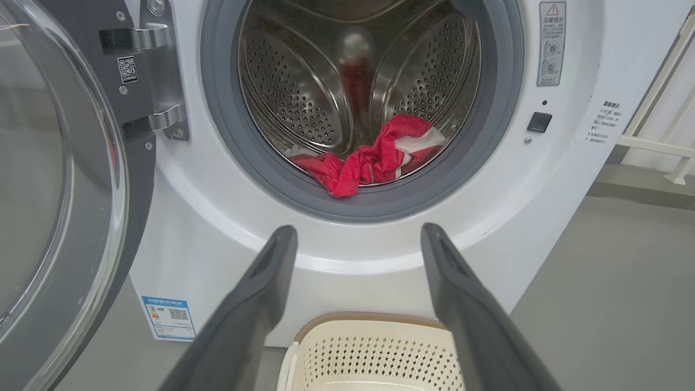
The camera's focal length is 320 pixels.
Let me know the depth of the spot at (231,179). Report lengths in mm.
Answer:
376 mm
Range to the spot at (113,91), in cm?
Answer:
24 cm
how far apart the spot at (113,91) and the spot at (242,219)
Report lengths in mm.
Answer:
205 mm
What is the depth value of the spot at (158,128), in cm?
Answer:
30 cm
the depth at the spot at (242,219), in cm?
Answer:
41 cm
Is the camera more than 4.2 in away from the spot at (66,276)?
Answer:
Yep
